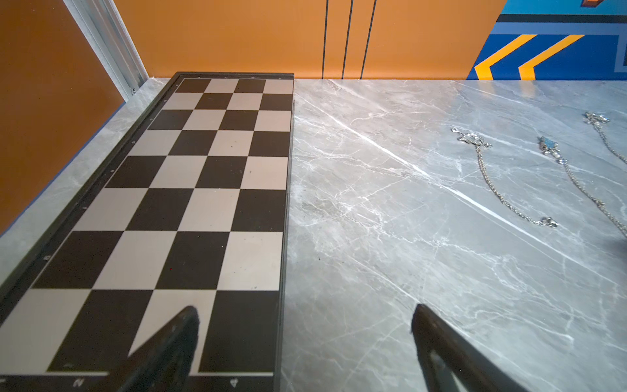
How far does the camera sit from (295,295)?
0.159m

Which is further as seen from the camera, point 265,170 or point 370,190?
point 370,190

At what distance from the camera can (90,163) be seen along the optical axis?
23.9 centimetres

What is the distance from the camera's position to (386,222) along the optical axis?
0.650ft

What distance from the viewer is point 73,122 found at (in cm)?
30.4

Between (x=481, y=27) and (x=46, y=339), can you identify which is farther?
(x=481, y=27)

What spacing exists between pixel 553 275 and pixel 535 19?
0.416 meters

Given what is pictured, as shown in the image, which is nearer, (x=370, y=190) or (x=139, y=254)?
(x=139, y=254)

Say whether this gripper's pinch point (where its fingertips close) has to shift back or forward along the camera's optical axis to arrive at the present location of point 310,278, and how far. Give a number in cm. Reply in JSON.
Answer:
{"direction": "forward", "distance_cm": 7.1}

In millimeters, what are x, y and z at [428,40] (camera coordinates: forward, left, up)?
(373, -207, 242)

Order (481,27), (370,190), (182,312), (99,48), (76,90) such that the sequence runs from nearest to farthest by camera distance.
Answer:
1. (182,312)
2. (370,190)
3. (76,90)
4. (99,48)
5. (481,27)

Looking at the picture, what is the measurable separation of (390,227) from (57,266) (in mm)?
231

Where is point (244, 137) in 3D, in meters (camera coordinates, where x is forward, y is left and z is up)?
(0.210, 0.059, 0.049)

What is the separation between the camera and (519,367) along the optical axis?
0.135 meters

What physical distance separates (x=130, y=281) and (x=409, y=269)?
0.188 m

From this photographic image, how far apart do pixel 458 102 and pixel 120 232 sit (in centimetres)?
42.6

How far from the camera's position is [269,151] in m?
0.199

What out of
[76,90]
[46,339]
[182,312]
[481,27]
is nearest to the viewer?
[182,312]

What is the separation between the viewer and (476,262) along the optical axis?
17.6 centimetres

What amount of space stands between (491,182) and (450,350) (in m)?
0.222

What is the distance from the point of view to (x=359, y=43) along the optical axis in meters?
0.374

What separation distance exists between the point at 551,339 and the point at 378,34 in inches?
15.93

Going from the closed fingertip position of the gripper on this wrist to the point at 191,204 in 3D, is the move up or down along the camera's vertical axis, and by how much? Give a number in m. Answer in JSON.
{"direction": "up", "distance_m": 0.042}

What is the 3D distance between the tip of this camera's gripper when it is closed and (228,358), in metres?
0.046

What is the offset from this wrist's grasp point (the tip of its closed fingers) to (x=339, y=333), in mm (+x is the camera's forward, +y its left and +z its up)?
(50, -22, -37)

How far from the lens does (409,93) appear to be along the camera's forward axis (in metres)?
0.345

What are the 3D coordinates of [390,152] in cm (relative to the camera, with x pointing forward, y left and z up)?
(25.7, -9.8, 4.3)
